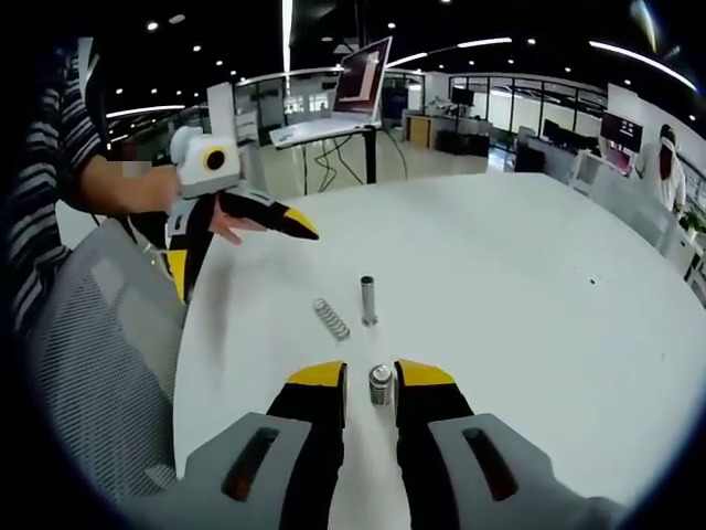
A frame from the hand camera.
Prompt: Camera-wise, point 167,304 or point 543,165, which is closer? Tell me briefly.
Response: Closer: point 167,304

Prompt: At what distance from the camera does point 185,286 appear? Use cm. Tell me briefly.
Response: That's 15.3 cm.

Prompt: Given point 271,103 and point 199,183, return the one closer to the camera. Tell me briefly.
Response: Point 199,183, by the look of it.

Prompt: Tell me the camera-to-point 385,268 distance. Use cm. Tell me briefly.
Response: It's roughly 30.4 cm from the lens.

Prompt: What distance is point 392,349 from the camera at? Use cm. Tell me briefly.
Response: I'd say 20.7 cm.

